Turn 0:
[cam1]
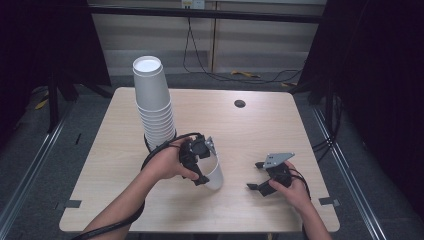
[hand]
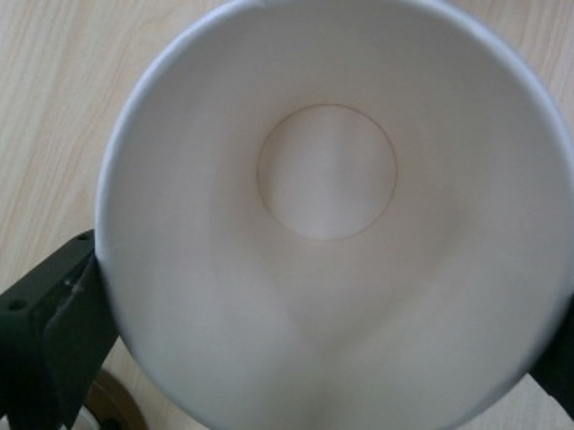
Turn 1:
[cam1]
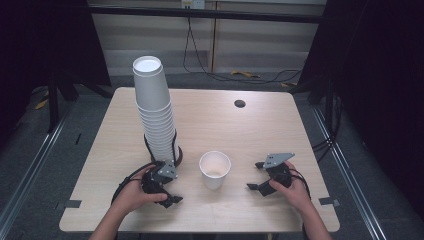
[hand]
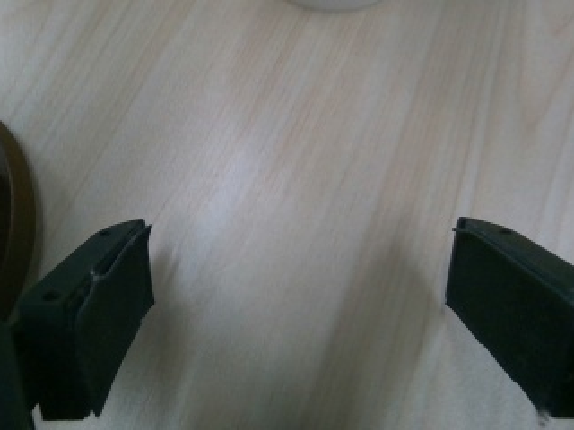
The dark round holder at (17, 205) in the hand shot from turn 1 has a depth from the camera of 10.2 cm.
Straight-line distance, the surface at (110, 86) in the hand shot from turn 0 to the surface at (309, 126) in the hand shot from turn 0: 10.6 cm.
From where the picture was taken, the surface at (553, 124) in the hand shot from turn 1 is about 13.3 cm away.
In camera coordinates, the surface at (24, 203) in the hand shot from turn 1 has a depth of 10.5 cm.
